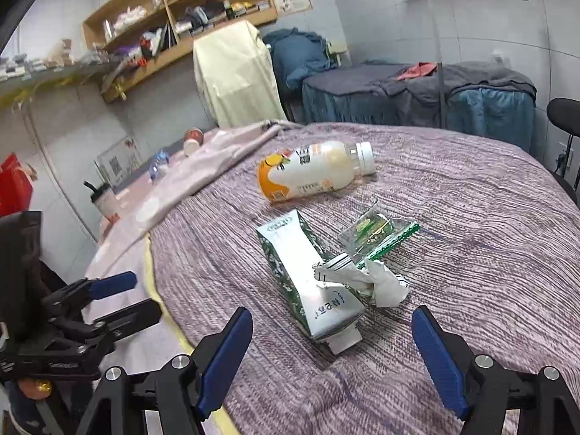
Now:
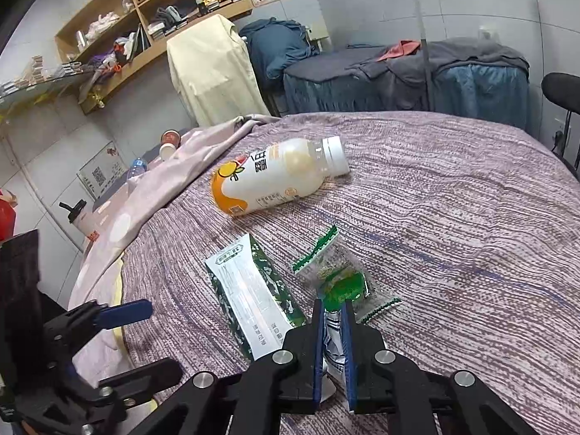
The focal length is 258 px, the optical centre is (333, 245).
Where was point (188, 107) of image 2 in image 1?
[209, 107]
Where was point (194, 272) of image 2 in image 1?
[235, 244]
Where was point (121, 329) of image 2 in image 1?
[156, 291]
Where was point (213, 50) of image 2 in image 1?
[238, 55]
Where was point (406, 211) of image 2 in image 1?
[421, 202]
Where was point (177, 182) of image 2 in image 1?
[207, 174]
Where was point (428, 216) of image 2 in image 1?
[439, 206]
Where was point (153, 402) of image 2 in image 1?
[192, 349]
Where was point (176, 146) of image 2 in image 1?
[199, 143]
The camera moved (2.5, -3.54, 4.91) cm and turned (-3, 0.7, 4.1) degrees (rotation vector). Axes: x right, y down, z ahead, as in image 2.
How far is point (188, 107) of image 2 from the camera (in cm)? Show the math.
In image 1: (209, 107)
Lens distortion: too large to triangulate
Depth by eye ≈ 117.0 cm
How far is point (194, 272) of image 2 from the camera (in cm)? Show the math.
In image 1: (235, 244)
Lens distortion: too large to triangulate
Depth by eye ≈ 23.6 cm
